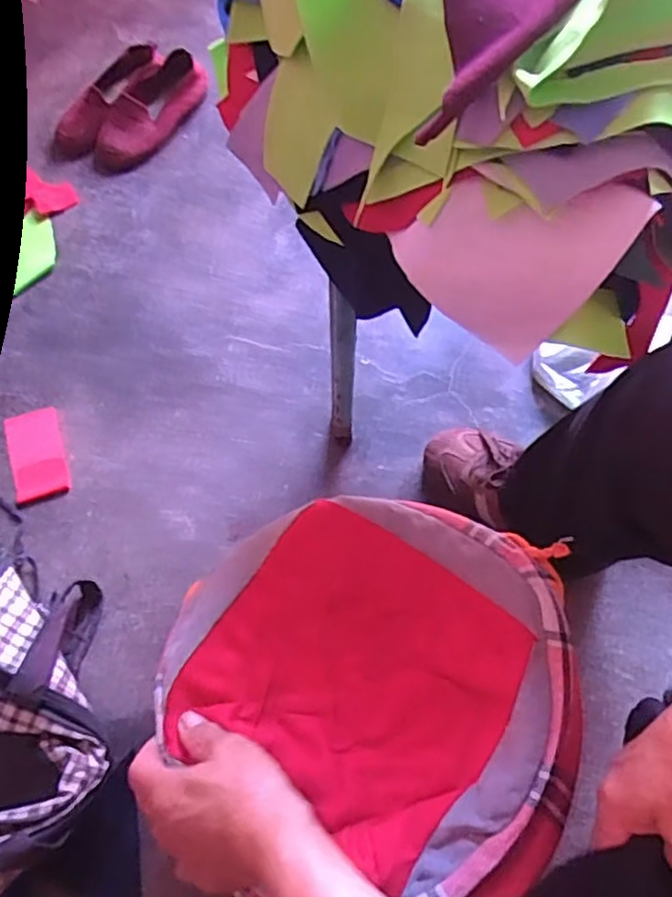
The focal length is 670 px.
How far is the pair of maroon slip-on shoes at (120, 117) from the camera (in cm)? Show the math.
Edges: (72, 160), (184, 48)
Physical size ≈ 24.4 cm
Apparent size = √((184 − 72)² + (160 − 48)²) = 158 px
Depth = focal length × physical size / apparent size = 670 × 24.4 / 158 = 103.5 cm
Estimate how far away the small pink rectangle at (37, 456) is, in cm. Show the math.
Edges: (28, 412), (45, 499)
Physical size ≈ 11.1 cm
Apparent size = √((45 − 28)² + (499 − 412)²) = 89 px
Depth = focal length × physical size / apparent size = 670 × 11.1 / 89 = 83.6 cm
